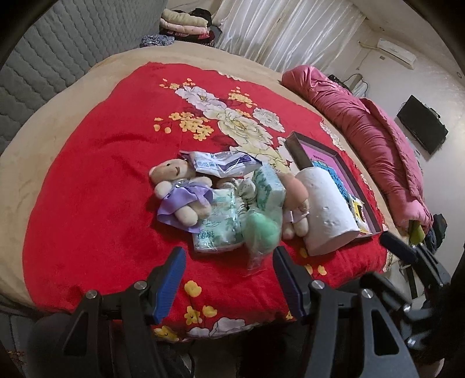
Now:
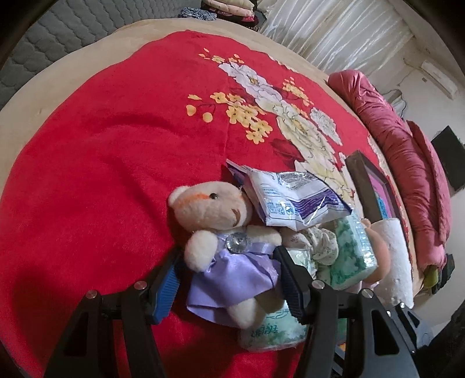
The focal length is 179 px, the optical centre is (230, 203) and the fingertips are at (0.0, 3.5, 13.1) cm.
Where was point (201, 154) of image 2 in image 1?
[165, 150]
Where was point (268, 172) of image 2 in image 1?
[204, 152]
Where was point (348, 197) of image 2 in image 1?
[282, 165]
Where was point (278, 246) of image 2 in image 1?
[208, 185]
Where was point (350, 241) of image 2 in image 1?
[261, 179]
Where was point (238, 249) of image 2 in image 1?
[180, 185]
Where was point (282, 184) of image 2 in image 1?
[214, 158]
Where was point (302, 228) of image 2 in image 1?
[225, 176]
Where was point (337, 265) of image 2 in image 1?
[258, 197]
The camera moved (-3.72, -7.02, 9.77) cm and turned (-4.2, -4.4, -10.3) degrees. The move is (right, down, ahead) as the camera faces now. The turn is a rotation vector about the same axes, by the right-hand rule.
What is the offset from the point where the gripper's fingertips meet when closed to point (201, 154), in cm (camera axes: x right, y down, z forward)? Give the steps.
In image 1: (165, 150)
Lens distortion: too large to triangulate
Depth by eye ≈ 15.6 cm
Right of the camera ≈ -2.7 cm
Down from the camera ≈ -4.4 cm
Offset = (right, down, depth) − fingertips = (-2.7, -4.4, 15.6) − (0.0, 3.5, 13.1) = (-2.7, -7.9, 2.5) cm
Between the fingers? no
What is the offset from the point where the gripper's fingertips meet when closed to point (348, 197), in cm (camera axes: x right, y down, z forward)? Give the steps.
In image 1: (282, 165)
Lens distortion: too large to triangulate
Depth by eye ≈ 23.4 cm
Right of the camera ≈ 18.3 cm
Down from the camera ≈ -0.9 cm
Offset = (right, down, depth) − fingertips = (18.3, -0.9, 23.4) − (0.0, 3.5, 13.1) = (18.3, -4.4, 10.3) cm
Between the fingers? no
